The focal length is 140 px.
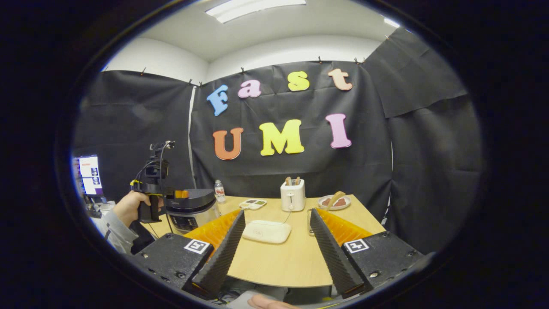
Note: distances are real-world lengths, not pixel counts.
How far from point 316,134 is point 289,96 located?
0.467 metres

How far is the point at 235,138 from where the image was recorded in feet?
3.962

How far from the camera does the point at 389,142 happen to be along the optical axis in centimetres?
88.2

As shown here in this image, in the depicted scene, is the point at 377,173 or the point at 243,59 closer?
the point at 377,173

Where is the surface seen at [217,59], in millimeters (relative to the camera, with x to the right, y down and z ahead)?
(-933, -1784, 1506)

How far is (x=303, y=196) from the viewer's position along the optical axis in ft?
2.514

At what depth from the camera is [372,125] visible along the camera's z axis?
36.75 inches

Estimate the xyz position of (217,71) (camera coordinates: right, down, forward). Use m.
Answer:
(-0.815, -1.352, 1.430)

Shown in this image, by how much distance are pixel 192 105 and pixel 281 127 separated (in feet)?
3.512

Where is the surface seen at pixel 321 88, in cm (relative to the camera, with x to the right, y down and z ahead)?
(41.7, -72.7, 108.1)

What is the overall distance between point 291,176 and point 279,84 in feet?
3.179

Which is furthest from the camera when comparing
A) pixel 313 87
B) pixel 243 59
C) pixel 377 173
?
pixel 243 59

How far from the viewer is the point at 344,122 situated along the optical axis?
1000 mm

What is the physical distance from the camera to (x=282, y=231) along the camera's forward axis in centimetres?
50.7

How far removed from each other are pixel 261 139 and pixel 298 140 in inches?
12.32

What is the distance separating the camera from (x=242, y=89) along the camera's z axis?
1214 mm

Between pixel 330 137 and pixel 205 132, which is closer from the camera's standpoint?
pixel 330 137

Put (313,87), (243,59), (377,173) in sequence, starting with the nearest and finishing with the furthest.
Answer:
(377,173), (313,87), (243,59)

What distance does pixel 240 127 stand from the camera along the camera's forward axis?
120.7cm

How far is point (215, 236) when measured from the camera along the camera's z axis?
0.089 meters

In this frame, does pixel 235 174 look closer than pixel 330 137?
No

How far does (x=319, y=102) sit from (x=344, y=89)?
31.3 cm

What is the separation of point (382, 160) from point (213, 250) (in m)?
1.251
